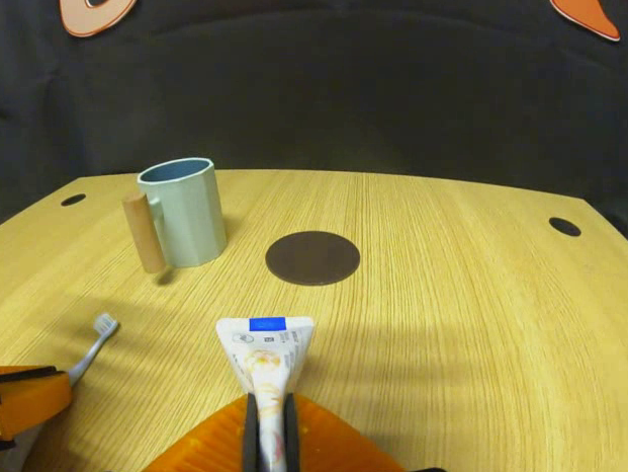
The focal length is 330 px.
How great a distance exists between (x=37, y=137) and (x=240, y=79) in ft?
1.75

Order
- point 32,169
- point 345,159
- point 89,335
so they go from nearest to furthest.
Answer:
point 89,335, point 345,159, point 32,169

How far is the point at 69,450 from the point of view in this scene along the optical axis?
0.12 metres

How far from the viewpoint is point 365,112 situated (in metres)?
0.44

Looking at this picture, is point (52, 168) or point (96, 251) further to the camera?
point (52, 168)

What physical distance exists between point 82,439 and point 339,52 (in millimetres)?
544

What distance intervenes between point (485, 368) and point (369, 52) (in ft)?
1.42

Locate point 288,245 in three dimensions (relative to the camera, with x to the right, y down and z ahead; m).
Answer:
(-0.025, 0.011, 0.327)

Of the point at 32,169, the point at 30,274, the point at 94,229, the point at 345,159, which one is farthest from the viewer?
the point at 32,169

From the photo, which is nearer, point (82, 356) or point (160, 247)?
point (82, 356)

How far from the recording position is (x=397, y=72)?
0.39 m

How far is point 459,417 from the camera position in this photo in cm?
15.8

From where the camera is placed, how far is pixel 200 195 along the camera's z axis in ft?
0.88

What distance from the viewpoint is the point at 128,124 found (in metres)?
0.52

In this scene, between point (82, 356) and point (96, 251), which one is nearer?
point (82, 356)

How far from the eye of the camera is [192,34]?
392 millimetres

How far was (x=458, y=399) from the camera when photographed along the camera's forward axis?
0.17 m

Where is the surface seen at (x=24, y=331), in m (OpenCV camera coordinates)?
(-0.274, 0.101, 0.205)

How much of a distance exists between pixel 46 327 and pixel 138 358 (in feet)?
0.40

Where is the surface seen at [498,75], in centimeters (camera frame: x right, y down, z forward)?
(26.8, -25.6, 34.6)

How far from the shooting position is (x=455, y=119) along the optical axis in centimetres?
41.4

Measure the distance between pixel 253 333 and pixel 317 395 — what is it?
2.79 inches

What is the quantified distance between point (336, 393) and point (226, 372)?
0.07 m
